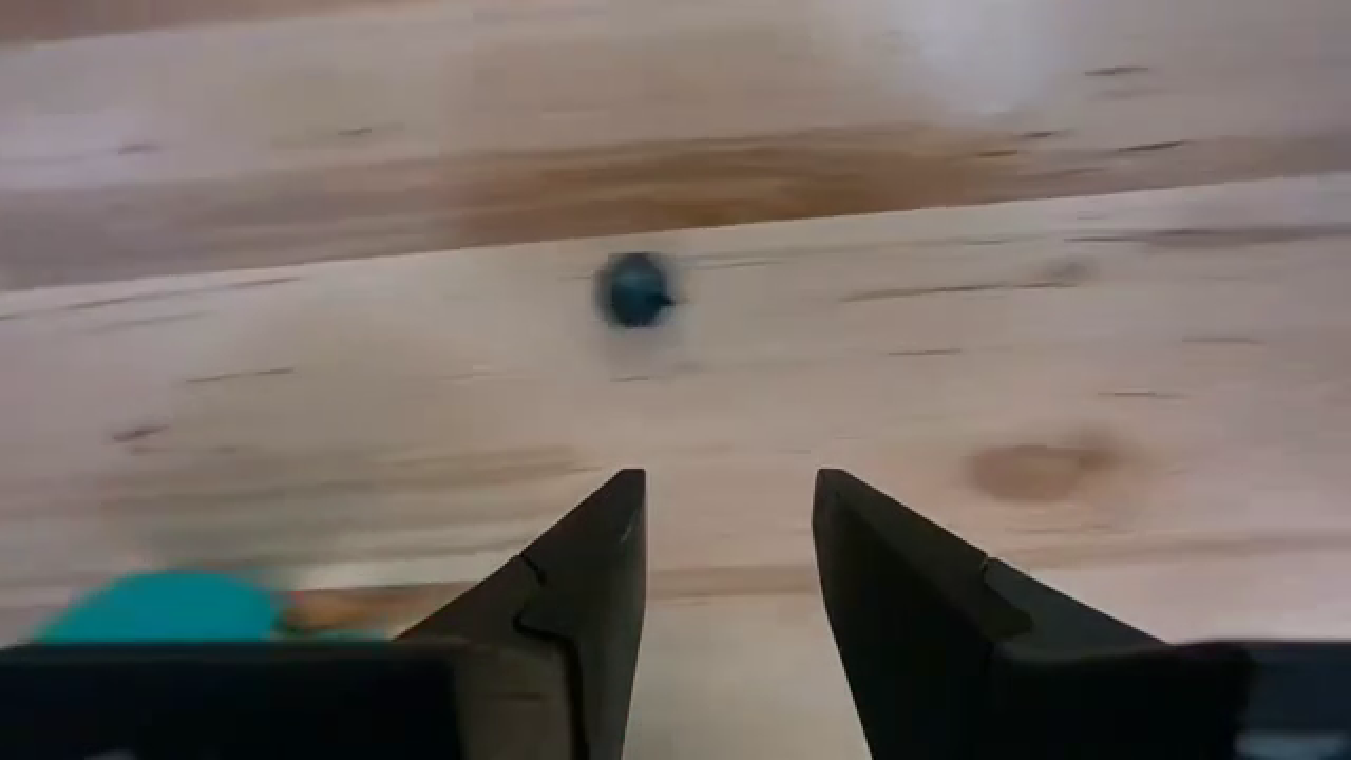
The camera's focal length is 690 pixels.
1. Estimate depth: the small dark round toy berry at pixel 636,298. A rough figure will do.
14 cm
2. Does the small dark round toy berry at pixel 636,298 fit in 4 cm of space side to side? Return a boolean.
true
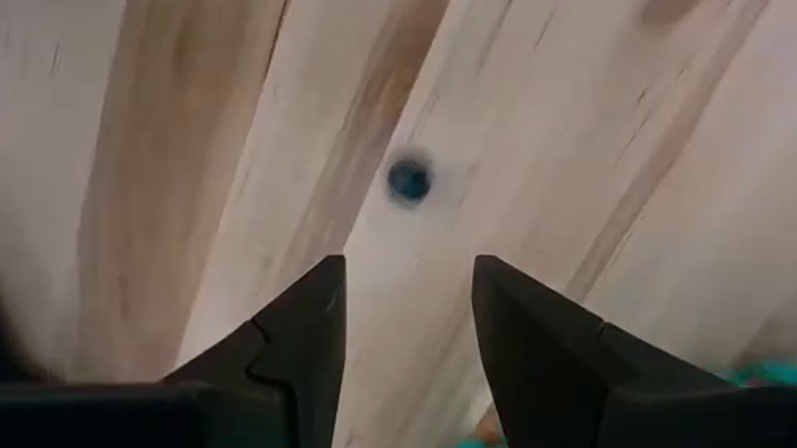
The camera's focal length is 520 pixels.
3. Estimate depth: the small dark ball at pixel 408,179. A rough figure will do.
18 cm
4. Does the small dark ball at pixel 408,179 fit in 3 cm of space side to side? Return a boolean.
true
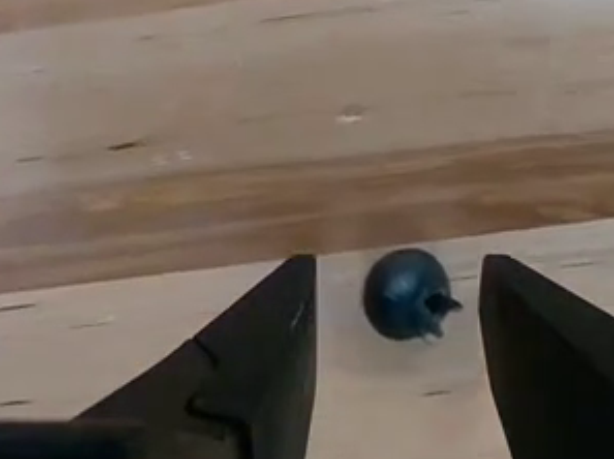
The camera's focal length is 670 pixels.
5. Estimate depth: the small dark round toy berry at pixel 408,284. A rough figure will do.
11 cm
